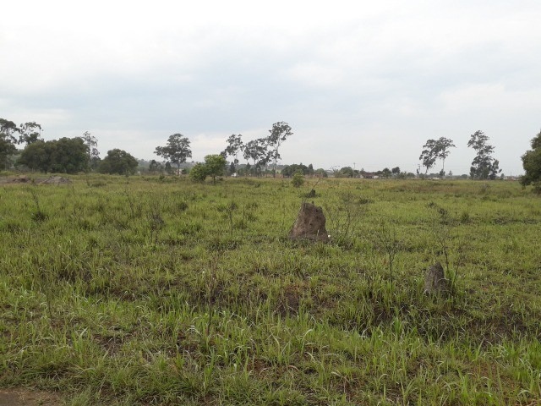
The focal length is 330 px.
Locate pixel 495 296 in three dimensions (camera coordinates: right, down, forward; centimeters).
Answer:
(312, 129, 461)

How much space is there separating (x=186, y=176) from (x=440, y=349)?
146ft

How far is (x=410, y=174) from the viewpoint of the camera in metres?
77.9

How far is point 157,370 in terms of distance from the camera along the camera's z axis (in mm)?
2576

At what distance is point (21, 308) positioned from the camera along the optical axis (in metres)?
3.78

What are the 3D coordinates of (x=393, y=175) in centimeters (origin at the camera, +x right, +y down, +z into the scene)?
(2625, -586, 7106)

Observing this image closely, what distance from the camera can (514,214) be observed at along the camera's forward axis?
12.2 m

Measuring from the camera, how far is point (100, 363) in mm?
2664

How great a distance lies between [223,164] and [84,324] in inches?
1272

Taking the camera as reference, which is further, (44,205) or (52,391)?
(44,205)

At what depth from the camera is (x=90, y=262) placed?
542 cm

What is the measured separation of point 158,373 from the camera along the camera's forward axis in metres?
2.56

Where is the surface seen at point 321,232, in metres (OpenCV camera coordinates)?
(1.12, 0.64, 7.31)

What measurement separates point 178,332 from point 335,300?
210 cm

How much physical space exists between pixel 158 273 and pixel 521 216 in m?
12.5

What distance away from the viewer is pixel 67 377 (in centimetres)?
259

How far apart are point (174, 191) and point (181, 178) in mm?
24234

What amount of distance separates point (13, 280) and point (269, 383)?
4.28 m

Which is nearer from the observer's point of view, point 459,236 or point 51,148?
point 459,236

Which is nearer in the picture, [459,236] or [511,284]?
[511,284]

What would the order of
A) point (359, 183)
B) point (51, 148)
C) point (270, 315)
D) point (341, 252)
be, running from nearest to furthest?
1. point (270, 315)
2. point (341, 252)
3. point (359, 183)
4. point (51, 148)

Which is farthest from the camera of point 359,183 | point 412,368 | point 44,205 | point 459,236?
point 359,183

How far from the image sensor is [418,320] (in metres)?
4.10
